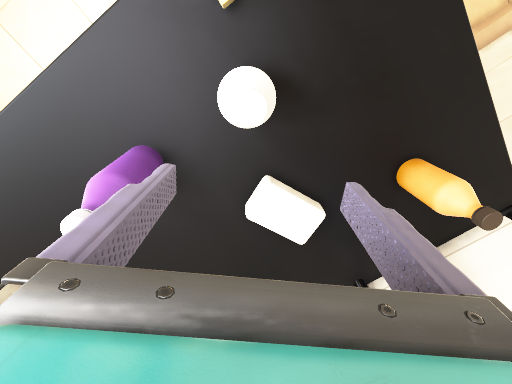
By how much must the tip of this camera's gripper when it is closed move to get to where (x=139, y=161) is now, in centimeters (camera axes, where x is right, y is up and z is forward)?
(-17.4, 4.1, 18.5)

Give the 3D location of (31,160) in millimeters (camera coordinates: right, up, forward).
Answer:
(-382, 54, 459)

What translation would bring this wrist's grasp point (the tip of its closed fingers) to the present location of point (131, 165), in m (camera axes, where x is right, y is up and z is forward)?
(-0.175, 0.033, 0.163)

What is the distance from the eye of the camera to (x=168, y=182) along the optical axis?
0.186 meters

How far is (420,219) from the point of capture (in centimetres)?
55.4

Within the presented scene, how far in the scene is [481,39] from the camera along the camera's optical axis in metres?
1.134

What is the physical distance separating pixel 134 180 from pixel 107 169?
0.035m

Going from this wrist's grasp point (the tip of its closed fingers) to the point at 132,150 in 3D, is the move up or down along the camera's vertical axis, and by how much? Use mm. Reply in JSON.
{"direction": "up", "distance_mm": 62}

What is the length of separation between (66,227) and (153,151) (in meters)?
0.208

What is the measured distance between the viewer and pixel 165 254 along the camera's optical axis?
55.3cm

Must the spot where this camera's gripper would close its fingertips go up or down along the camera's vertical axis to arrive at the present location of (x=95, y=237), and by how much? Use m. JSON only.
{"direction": "down", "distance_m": 0.021}

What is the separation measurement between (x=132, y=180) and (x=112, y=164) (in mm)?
44

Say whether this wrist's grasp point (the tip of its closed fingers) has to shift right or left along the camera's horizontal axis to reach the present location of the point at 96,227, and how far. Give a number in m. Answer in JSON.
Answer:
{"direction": "left", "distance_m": 0.070}

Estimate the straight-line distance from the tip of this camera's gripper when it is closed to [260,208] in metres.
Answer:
0.259

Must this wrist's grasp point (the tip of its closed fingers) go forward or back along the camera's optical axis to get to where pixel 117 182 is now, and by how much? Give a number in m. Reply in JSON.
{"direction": "forward", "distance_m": 0.120}

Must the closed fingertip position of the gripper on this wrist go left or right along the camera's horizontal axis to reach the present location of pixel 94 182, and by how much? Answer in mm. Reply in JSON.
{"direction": "left", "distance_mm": 196}

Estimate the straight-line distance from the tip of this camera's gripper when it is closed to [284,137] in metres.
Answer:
0.279

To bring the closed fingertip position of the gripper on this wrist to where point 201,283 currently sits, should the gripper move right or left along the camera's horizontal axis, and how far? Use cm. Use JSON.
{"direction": "left", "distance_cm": 1.8}

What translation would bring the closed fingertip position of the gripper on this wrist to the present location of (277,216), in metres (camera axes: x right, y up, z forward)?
(0.034, -0.046, 0.266)

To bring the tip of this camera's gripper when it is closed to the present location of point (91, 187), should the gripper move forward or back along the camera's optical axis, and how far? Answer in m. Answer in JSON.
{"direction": "forward", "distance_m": 0.108}
